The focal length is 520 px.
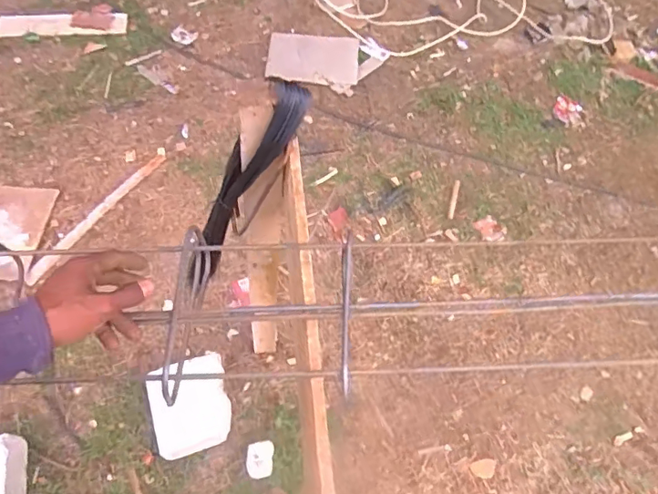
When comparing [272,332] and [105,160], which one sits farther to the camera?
[105,160]

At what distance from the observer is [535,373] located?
141.5 cm

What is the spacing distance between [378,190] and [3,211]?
1142mm

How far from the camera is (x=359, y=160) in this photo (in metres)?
1.714

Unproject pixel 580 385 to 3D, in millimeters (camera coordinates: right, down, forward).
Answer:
(677, 373, 1383)

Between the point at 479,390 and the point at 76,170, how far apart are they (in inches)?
54.86

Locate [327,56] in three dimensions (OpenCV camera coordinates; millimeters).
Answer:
(-5, -702, 1902)

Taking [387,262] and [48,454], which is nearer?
[48,454]

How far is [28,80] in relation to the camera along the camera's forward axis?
183.0 centimetres

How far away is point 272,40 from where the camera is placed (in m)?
1.921

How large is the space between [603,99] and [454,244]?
3.032ft

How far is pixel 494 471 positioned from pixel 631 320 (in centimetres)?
58.7

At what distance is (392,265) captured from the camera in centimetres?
156.7

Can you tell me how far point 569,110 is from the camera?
1.890 m

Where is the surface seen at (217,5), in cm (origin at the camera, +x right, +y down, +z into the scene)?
(-43.9, -95.2, 202.6)

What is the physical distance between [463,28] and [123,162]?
1.387 metres

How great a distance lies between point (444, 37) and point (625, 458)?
157.2 centimetres

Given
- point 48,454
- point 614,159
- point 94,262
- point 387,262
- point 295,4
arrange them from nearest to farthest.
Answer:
1. point 94,262
2. point 48,454
3. point 387,262
4. point 614,159
5. point 295,4

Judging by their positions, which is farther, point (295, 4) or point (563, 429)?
point (295, 4)

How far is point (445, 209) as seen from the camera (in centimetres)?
165.4

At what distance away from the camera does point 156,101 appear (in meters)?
1.801

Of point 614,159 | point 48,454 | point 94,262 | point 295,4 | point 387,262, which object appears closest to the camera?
point 94,262

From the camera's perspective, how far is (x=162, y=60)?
1884 mm
